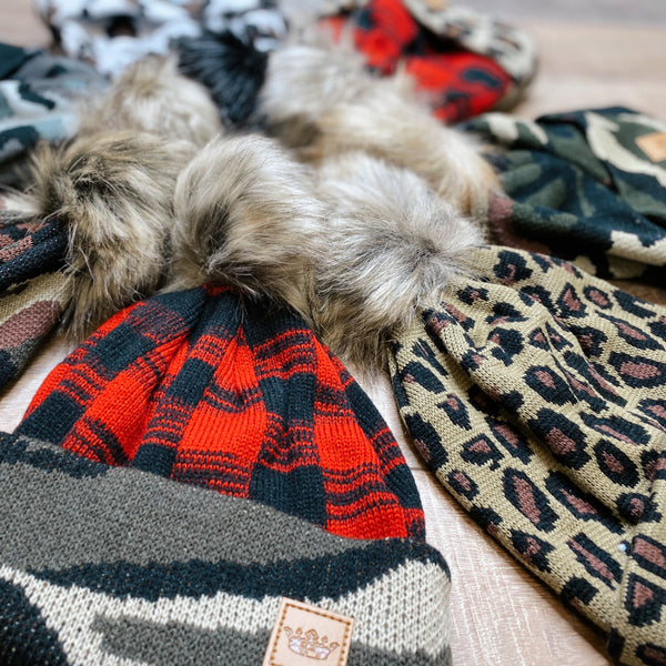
- would the faux fur pom pom seen at (246, 220) be more than 8 cm across
Reply YES or NO.
- YES
- Please determine how far apart the red plaid beanie seen at (230, 411) and the faux fur pom pom seen at (246, 220) are.
- 11.6 cm
